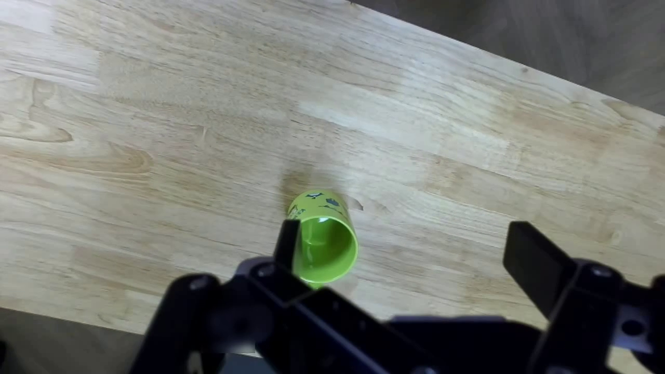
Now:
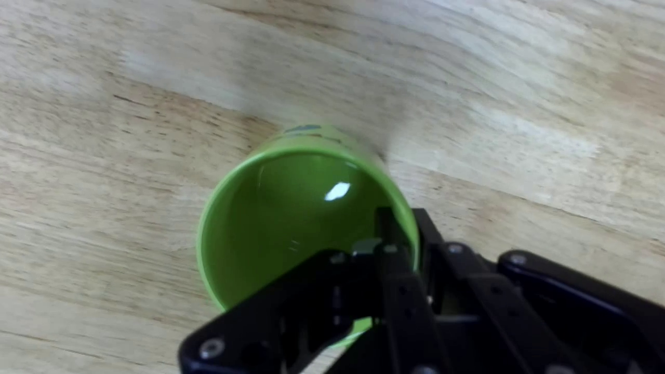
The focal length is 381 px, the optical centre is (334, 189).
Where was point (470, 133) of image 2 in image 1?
[452, 137]
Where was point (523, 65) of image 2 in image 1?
[475, 106]
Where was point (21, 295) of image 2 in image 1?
[227, 221]
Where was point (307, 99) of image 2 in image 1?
[380, 122]
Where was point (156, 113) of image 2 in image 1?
[309, 128]
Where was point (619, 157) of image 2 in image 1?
[518, 147]
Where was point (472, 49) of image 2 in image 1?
[453, 100]
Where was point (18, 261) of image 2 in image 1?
[230, 202]
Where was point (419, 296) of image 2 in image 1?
on the gripper
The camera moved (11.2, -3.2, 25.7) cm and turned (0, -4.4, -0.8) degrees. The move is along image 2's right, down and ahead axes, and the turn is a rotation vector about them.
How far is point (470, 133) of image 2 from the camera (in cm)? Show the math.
Same point in image 1: (452, 137)
Lens distortion: small
With the camera's turn undone = (452, 137) rotated by (0, 4.4, 0.8) degrees = (486, 137)
Shift in x = 486 − 470 = 16 px
Pixels from centre = 486 − 334 = 152 px
Depth = (focal length × move right − pixels from centre × move ahead) ÷ shift = (381 × 11.2 − 152 × 25.7) ÷ 16 = (4267.2 − 3906.4) ÷ 16 = 360.8 ÷ 16 = 22.6 cm
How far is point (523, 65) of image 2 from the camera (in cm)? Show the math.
Same point in image 1: (475, 106)
Lens distortion: small
With the camera's turn undone = (475, 106) rotated by (0, 4.4, 0.8) degrees = (511, 106)
Shift in y = 106 − 65 = 41 px
Pixels from centre = 106 − 189 = -83 px
Depth = (focal length × move down − pixels from centre × move ahead) ÷ shift = (381 × (-3.2) − (-83) × 25.7) ÷ 41 = (-1219.2 − (-2133.1)) ÷ 41 = 913.9 ÷ 41 = 22.3 cm
